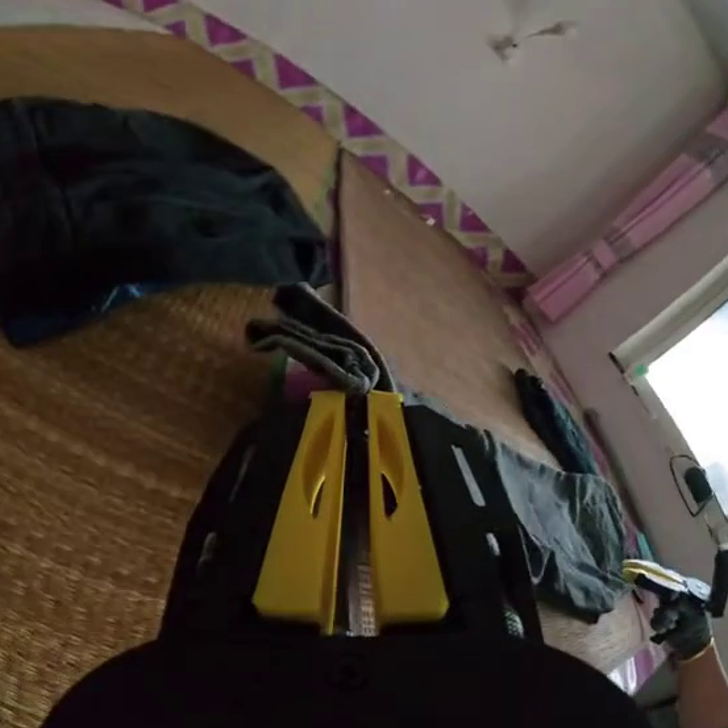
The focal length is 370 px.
Question: Is it more than 3 centimetres from the camera to the point at <236, 537>? Answer yes or no.
Answer: Yes

Question: Please report the distance between the lens and the point at <611, 149>. A rough figure will do. Say it as you would aloud.
Answer: One hundred fifty-nine centimetres

Question: Report the depth value at the point at <560, 532>. A rough figure will do. Say it as you would aloud.
Answer: Fifty-five centimetres

Question: camera to the point at <390, 295> distance pls
A rough figure will do. Say it as you would aloud.
Answer: Seventy centimetres

Question: how far between the point at <565, 195> and the point at <560, 532>
A rough figure will do. Say it as you would aloud.
Answer: One hundred ninety-three centimetres

